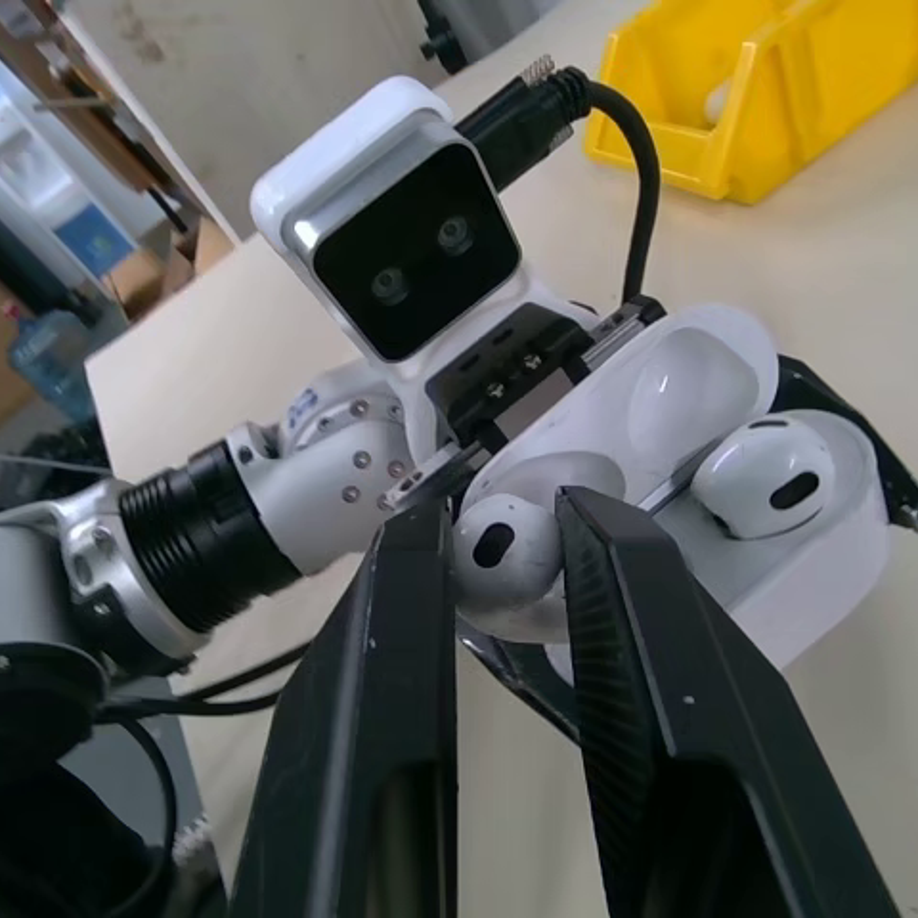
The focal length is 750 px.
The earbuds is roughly 0.8 in across.
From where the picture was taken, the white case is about 4.4 in away.
